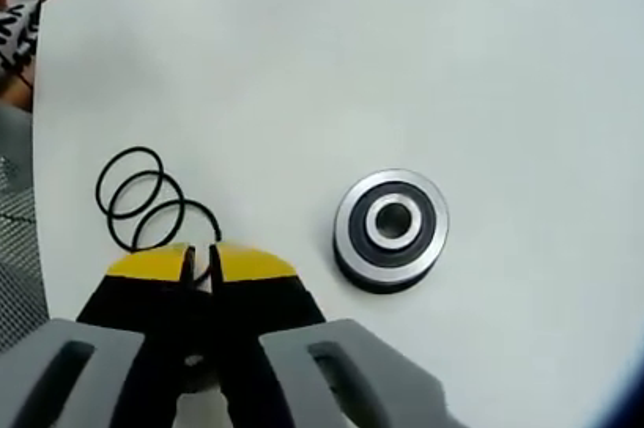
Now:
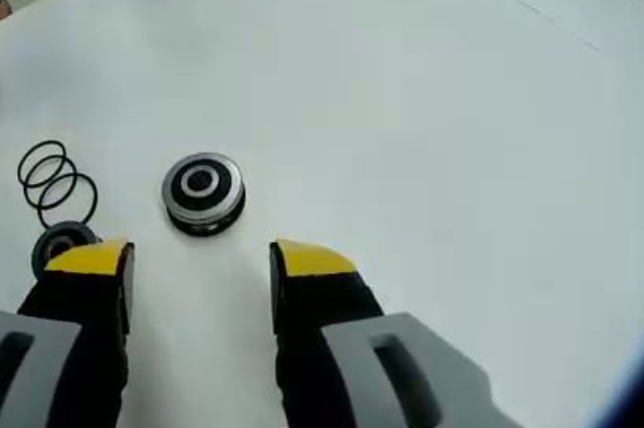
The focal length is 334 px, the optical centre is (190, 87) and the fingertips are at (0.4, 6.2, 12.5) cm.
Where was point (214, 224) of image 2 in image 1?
[406, 280]
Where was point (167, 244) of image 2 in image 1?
[331, 298]
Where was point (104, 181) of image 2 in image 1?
[227, 212]
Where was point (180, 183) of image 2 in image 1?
[364, 222]
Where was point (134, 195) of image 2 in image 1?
[276, 230]
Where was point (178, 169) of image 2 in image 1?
[358, 198]
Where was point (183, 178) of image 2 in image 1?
[369, 215]
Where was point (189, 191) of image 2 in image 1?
[379, 237]
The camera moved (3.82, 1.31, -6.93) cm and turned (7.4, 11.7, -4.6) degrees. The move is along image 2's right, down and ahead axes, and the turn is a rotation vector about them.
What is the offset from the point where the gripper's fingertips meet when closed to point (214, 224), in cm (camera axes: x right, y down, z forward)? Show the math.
Same point in image 1: (406, 280)
Lens distortion: too large to triangulate
Estimated depth ≈ 15.1 cm
Right of the camera ≈ 1.1 cm
Down from the camera ≈ 6.6 cm
Offset = (right, down, depth) - fingertips = (1.1, 6.6, 15.1) - (0.4, 6.2, 12.5) = (0.7, 0.4, 2.6) cm
Between the fingers? no
